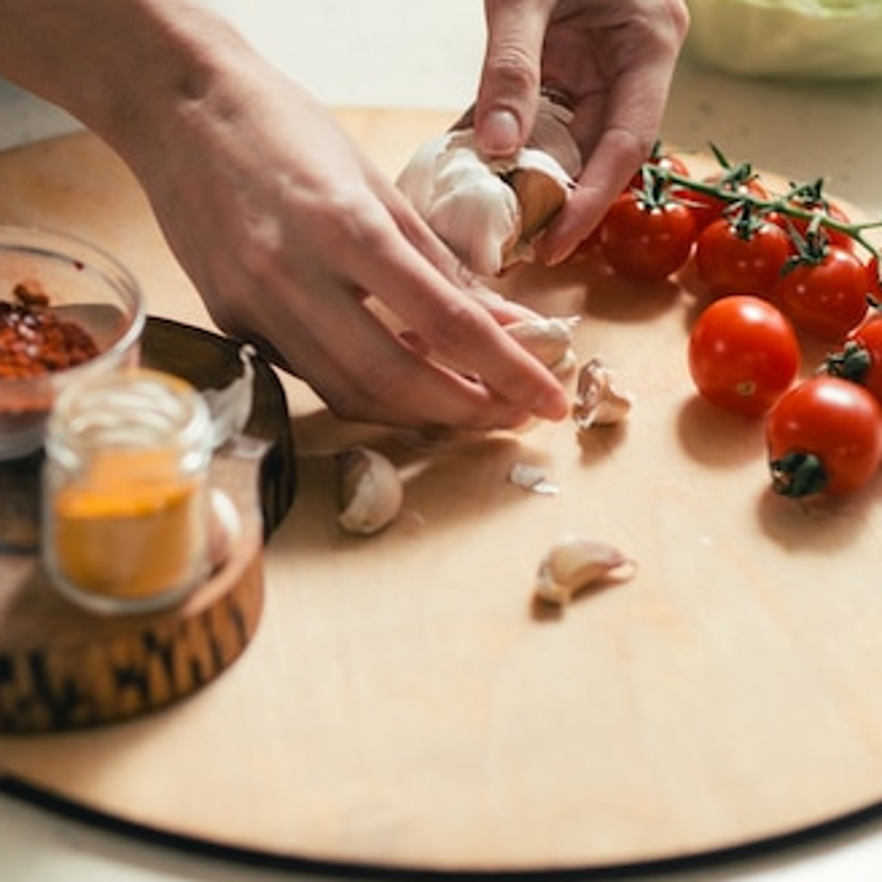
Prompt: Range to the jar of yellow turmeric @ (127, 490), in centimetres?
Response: 76.8 centimetres.

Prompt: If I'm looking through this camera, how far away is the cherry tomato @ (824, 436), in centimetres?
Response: 87.0 centimetres.

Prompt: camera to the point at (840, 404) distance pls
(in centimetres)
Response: 87.2 centimetres.

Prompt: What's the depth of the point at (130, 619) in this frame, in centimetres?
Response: 77.9 centimetres.

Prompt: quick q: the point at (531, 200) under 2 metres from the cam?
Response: Yes.

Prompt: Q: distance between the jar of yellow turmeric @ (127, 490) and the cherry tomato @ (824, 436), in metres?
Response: 0.204 metres.

